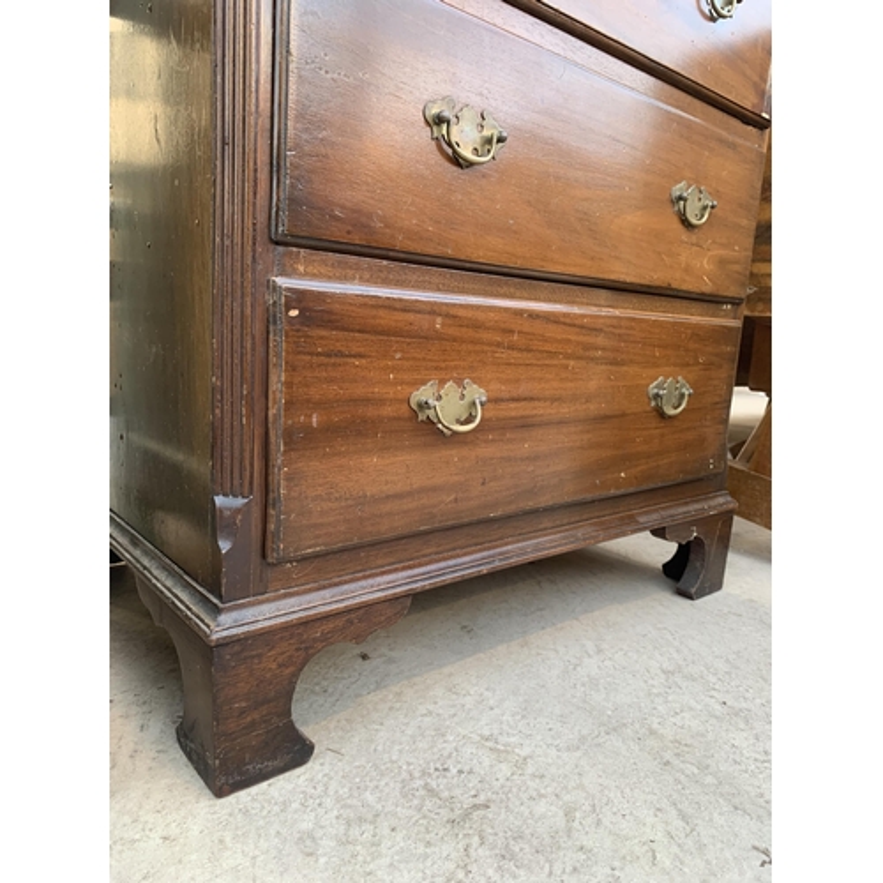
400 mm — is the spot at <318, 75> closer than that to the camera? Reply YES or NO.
NO.
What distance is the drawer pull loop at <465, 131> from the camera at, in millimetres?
That's 976 mm.
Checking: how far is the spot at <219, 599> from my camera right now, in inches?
The spot at <219, 599> sits about 36.3 in away.
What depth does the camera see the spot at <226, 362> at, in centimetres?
Roughly 89.4 cm from the viewpoint.
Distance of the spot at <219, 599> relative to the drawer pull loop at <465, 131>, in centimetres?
approx 55.6 cm
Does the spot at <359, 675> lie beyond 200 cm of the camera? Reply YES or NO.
NO.
